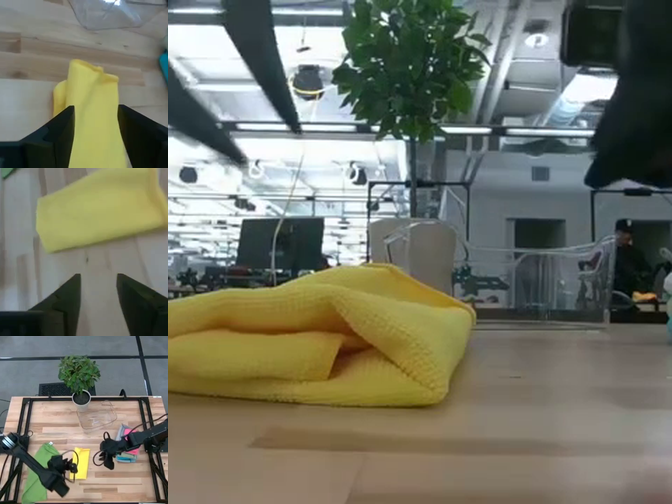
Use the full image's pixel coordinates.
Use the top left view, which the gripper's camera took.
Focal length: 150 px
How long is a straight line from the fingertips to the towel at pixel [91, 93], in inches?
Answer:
4.3
